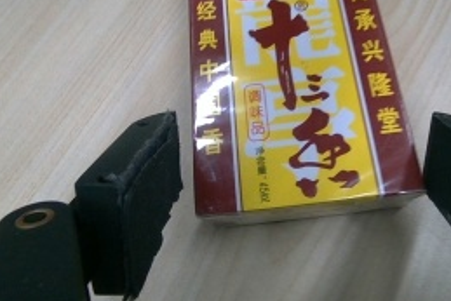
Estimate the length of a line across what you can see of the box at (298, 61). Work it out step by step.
True span: about 5.7 cm
Edges: (192, 65), (390, 59)
Span in pixels = sqrt((390 - 192)^2 + (65 - 59)^2) = 198 px
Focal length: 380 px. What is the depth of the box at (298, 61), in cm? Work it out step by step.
Distance from the camera = focal length * true span / span in pixels = 380 * 5.7 / 198 = 10.9 cm
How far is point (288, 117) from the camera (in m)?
0.102
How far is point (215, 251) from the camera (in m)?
0.114
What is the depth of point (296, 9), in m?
0.115
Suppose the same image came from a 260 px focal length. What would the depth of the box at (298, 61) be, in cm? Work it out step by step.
Distance from the camera = focal length * true span / span in pixels = 260 * 5.7 / 198 = 7.5 cm
